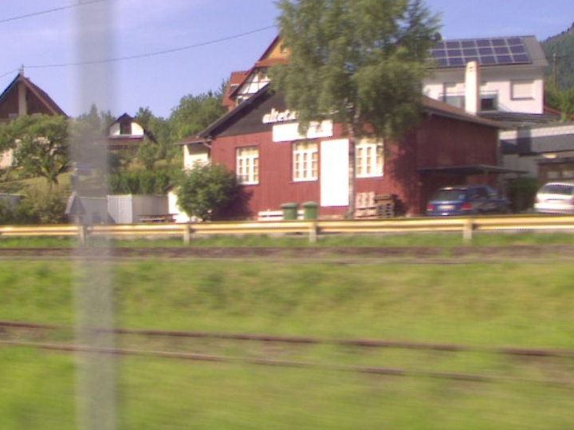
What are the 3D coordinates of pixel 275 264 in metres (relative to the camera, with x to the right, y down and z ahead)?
(-0.20, 0.79, 13.08)

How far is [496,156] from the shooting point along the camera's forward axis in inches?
1640

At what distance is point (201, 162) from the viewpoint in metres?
41.8

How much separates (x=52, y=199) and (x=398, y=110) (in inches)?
916

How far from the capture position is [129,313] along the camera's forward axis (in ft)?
40.7

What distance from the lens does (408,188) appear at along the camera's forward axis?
35618 mm

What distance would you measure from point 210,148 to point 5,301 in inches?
1444

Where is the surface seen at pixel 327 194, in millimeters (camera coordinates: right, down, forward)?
(1940, -948, 38371)

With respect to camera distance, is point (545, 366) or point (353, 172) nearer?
point (545, 366)

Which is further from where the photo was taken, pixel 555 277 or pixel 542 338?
pixel 555 277

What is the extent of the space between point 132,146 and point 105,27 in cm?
7114

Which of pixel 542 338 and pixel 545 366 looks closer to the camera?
pixel 545 366

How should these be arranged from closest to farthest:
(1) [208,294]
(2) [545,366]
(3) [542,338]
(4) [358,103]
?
(2) [545,366]
(3) [542,338]
(1) [208,294]
(4) [358,103]

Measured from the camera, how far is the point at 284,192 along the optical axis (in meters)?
40.2

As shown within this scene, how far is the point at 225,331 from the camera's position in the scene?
9947mm

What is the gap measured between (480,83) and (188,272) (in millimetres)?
32312

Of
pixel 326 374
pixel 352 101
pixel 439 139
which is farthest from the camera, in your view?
pixel 439 139

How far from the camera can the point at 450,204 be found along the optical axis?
28.1 metres

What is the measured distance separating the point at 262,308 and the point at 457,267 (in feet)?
9.59

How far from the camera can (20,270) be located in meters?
15.0

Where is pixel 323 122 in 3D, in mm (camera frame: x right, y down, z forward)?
(1518, -3806, 34251)

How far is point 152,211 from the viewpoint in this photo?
5233cm

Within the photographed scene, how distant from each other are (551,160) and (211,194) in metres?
17.9
